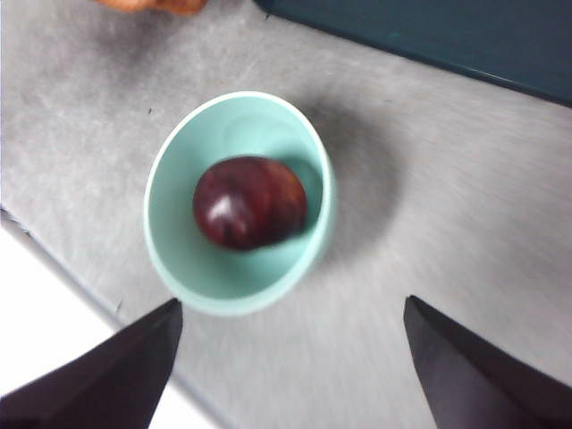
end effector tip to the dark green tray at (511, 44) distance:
196 mm
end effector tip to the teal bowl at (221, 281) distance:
130 mm
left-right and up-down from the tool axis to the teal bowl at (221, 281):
left: 44 mm, then down: 55 mm
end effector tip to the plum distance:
97 mm
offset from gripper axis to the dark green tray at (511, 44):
right: 119 mm, then up: 78 mm
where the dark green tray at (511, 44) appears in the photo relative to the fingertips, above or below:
above
